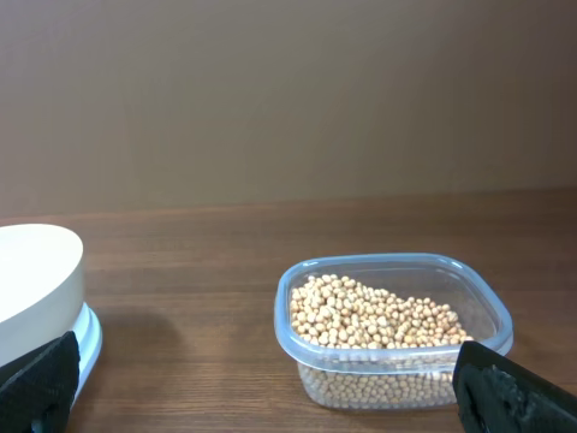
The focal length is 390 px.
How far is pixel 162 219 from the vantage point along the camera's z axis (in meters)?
0.60

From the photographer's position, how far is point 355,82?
55.9 cm

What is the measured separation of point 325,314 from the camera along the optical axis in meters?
0.28

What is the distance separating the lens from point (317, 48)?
53.6 centimetres

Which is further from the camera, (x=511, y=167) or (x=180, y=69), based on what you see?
(x=511, y=167)

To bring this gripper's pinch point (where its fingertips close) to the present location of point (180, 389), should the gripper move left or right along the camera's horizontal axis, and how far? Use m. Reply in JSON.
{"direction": "left", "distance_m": 0.082}

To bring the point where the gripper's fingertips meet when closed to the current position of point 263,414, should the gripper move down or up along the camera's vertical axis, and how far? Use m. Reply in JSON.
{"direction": "down", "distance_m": 0.112}

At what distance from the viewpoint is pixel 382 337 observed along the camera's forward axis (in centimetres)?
28.8

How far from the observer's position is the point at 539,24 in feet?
1.76

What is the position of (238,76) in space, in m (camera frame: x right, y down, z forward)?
(-0.071, -0.198, 0.547)

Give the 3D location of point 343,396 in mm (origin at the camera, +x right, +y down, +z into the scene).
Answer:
(38, 125, 273)

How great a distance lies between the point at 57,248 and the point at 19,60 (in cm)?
34.6

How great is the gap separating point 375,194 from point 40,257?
47.6cm

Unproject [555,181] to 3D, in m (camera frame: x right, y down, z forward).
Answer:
(0.425, -0.057, 0.639)

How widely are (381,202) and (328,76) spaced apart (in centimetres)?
20.8

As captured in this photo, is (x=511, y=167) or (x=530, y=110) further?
(x=511, y=167)

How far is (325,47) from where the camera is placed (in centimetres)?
53.5

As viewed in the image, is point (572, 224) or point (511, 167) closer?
point (572, 224)

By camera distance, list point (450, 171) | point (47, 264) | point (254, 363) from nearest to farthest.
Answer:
1. point (254, 363)
2. point (47, 264)
3. point (450, 171)

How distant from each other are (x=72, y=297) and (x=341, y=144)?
430 millimetres

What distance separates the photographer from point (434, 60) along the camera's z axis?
55.1cm

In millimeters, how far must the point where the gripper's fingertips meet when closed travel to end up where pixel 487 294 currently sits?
248

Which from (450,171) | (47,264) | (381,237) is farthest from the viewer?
(450,171)

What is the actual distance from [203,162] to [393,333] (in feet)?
1.34

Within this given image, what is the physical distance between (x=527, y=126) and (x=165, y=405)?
2.007 feet

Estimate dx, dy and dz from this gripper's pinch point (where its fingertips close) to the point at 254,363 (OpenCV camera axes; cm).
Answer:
(-2.4, 9.2, 23.8)

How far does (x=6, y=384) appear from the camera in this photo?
6.6 cm
